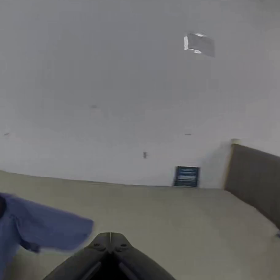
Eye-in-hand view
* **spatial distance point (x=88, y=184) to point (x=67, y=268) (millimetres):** 984
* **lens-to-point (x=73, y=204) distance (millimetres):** 706
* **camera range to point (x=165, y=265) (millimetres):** 404
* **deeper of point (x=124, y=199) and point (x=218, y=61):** point (x=218, y=61)
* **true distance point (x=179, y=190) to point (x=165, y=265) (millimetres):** 627
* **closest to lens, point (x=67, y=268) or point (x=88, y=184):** point (x=67, y=268)
